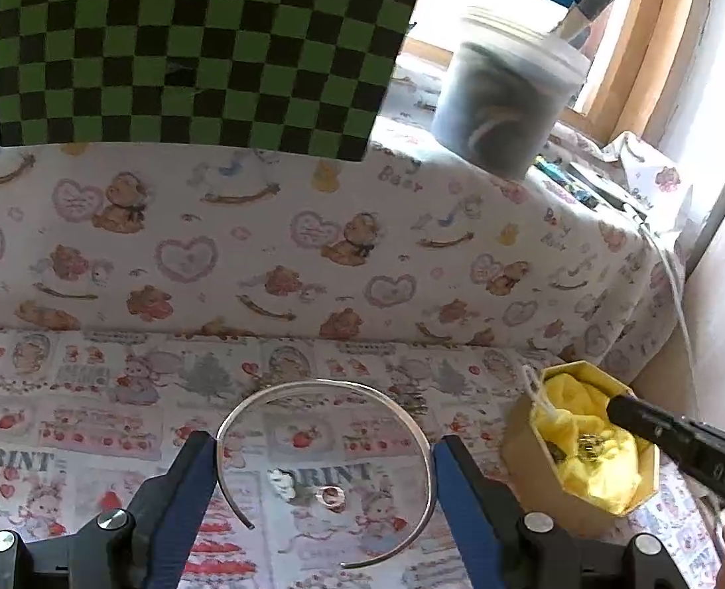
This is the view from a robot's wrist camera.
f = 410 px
Input: Of pixel 534,85 and pixel 574,147, which lies nearer to the camera?
Output: Pixel 534,85.
Input: Can you estimate how far pixel 115,429 is from pixel 375,465? Roughly is fine.
Output: 15 cm.
Input: Distance of pixel 115,429 from camera < 33 cm? Reply YES or NO.
Output: YES.
Input: Along the viewing direction, how far away is pixel 375,465? Roughly is fine.
Output: 22 cm.
Input: Okay, how far behind pixel 158,570 does pixel 150,264 sit? Roughly is fine.
Output: 16 cm.
